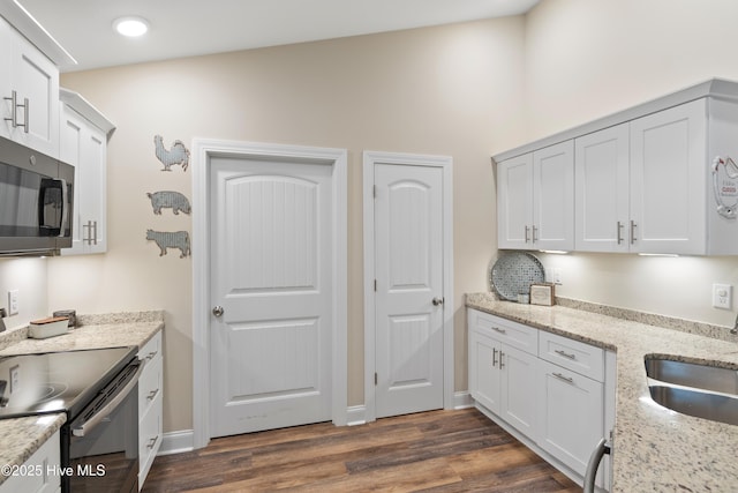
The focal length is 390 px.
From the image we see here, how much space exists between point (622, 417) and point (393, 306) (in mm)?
2082

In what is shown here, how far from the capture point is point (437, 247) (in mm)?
3203

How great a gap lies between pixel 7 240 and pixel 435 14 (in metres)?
2.95

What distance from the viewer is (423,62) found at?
10.4 ft

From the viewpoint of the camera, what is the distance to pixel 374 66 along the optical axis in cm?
303

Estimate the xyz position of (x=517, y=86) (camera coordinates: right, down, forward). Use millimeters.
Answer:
(1287, -1392, 3393)

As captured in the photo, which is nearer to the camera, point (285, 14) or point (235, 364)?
point (285, 14)

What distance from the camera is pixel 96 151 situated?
2332 millimetres

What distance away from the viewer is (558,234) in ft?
8.91

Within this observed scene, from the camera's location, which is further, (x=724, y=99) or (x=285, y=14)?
(x=285, y=14)

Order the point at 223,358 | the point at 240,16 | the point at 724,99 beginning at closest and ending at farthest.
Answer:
1. the point at 724,99
2. the point at 240,16
3. the point at 223,358

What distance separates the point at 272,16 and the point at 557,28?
2.22 meters

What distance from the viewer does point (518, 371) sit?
8.68 feet

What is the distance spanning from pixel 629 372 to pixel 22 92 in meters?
2.58

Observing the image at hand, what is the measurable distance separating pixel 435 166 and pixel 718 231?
183 centimetres

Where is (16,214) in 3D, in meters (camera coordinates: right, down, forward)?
(-1.26, -0.12, 1.40)

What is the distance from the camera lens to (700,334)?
2.12 m

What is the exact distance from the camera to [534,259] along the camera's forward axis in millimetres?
3254

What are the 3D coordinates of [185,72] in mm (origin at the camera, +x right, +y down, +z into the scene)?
(-1229, -1164, 2611)

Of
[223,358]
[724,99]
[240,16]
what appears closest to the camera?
[724,99]

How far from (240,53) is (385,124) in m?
1.15

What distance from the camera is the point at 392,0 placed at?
257 cm
